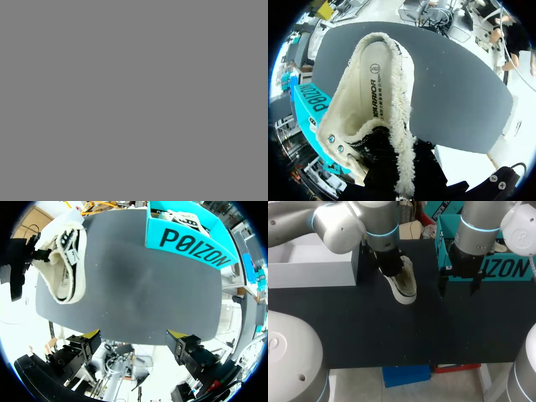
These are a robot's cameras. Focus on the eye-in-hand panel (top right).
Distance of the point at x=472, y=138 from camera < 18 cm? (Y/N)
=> N
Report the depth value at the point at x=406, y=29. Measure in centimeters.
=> Close to 21.4 cm.
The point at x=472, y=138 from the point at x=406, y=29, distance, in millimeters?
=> It comes to 480 mm.
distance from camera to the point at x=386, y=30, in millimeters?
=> Estimated at 221 mm.
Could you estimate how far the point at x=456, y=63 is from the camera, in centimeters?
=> About 22.0 cm from the camera.
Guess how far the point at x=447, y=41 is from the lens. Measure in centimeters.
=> Approximately 20.6 cm.
